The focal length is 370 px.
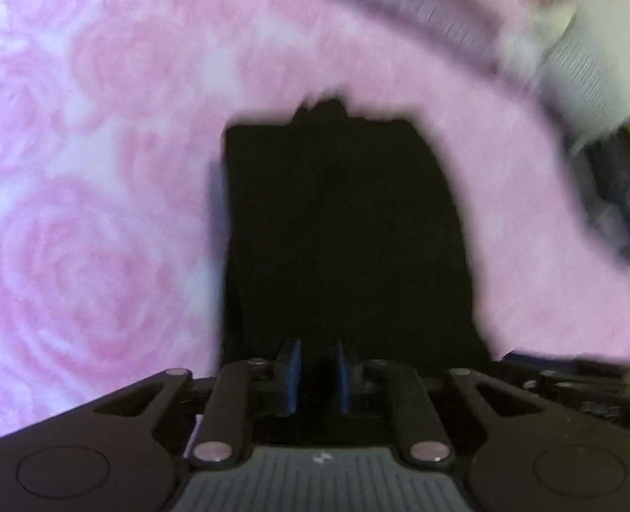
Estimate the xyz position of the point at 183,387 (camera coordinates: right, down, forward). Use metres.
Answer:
(-0.034, 0.034, 0.088)

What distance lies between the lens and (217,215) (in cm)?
23.3

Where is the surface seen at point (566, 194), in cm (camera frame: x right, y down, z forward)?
(50.5, -12.6, 61.6)

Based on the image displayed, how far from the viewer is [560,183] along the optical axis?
616mm

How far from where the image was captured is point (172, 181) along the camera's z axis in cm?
22.6

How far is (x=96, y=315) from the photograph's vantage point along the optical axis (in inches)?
6.71

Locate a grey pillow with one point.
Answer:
(576,71)

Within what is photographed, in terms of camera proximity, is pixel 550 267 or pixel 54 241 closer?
pixel 54 241

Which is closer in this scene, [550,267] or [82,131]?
[82,131]

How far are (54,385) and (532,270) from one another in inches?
19.20

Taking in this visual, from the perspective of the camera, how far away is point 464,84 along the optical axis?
1.771 ft

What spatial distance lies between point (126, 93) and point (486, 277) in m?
0.365

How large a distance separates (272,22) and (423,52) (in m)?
0.276

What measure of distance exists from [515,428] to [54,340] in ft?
0.644

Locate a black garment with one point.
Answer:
[343, 220]

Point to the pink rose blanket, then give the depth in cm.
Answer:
(60, 239), 17.4 cm

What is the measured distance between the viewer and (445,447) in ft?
0.199

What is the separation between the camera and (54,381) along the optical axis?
0.471 ft

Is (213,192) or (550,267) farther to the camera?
(550,267)

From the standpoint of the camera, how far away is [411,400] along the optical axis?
0.080 meters
